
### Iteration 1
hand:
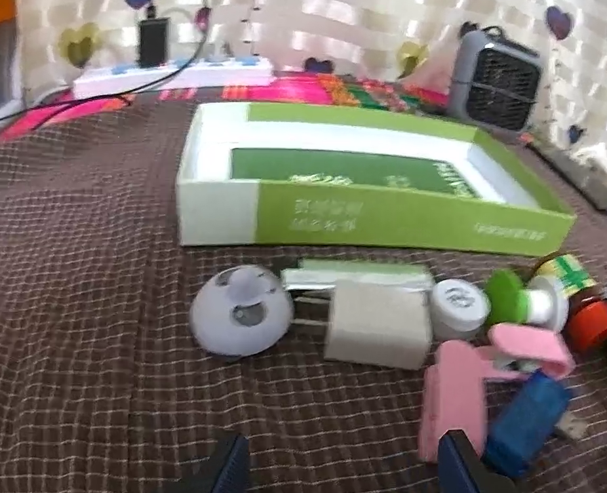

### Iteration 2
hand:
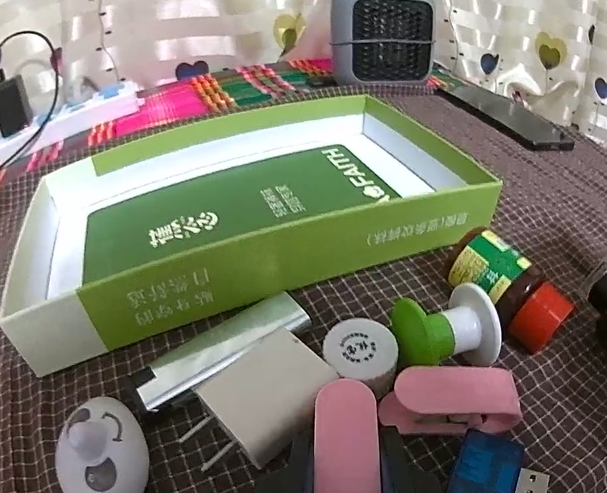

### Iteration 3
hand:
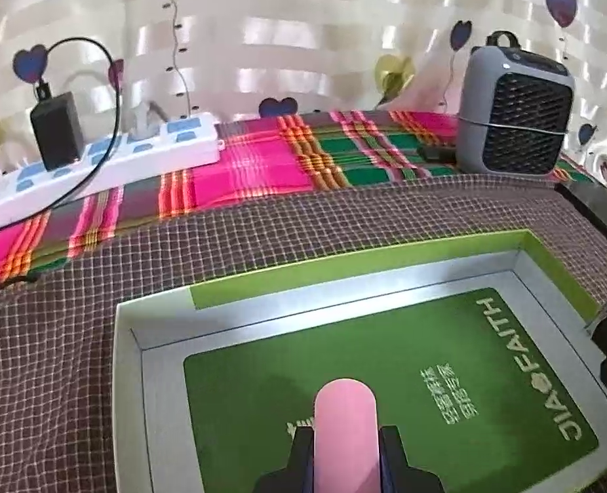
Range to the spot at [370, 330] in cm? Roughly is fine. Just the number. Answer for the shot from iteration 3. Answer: 20
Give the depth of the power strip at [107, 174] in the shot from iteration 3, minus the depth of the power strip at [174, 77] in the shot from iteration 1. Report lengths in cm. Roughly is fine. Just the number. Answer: -12
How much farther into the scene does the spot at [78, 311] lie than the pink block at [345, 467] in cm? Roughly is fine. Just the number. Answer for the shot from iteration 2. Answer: 4
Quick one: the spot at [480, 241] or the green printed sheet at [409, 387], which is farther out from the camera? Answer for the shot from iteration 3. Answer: spot at [480, 241]
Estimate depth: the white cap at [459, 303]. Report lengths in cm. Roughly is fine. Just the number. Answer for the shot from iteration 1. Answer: 17
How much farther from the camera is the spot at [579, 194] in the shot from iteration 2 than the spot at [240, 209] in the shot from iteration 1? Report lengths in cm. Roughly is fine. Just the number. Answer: 6
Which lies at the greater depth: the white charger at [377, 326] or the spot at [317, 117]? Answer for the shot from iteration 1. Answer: spot at [317, 117]
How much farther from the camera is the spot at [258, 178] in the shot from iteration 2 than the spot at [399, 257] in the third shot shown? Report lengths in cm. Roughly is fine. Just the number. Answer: 5
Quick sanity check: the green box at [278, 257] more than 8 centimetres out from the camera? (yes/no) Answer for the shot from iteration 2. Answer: Yes
